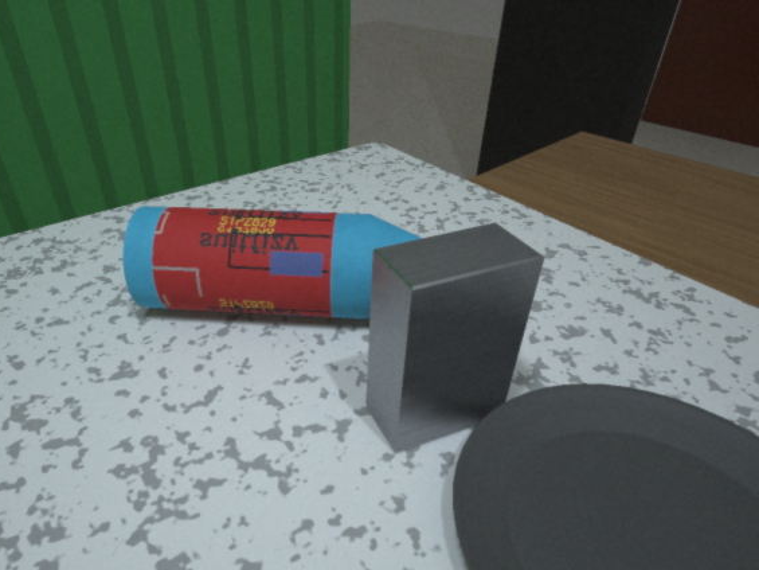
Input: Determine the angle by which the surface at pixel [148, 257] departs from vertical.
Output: 31 degrees
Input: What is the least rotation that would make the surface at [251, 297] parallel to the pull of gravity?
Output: 10 degrees
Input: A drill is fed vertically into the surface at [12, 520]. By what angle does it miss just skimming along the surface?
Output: 90 degrees
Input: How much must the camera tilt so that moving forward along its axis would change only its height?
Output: 57 degrees
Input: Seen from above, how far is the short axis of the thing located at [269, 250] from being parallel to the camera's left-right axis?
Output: 90 degrees
